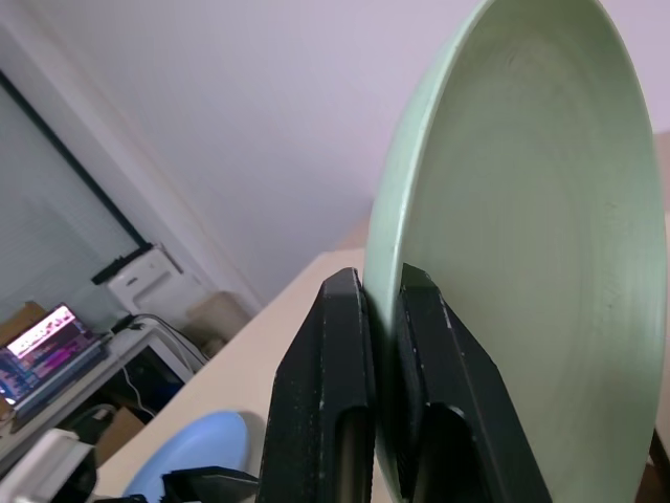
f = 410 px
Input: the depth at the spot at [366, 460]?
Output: roughly 6.1cm
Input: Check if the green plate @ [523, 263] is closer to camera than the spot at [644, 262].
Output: yes
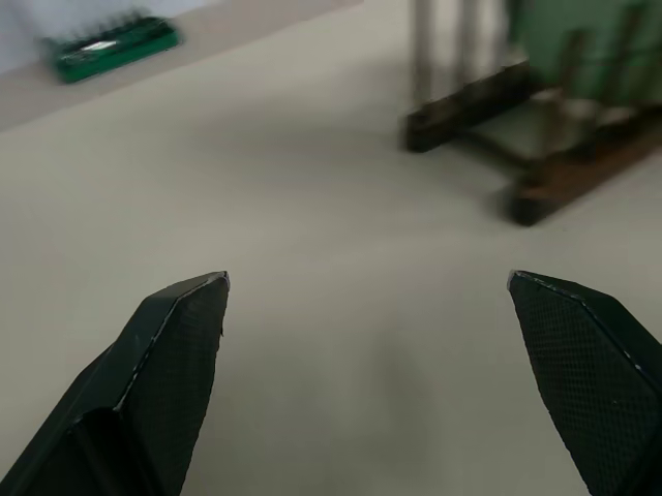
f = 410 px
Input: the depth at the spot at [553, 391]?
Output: roughly 8.3cm
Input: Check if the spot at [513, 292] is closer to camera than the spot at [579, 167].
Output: yes
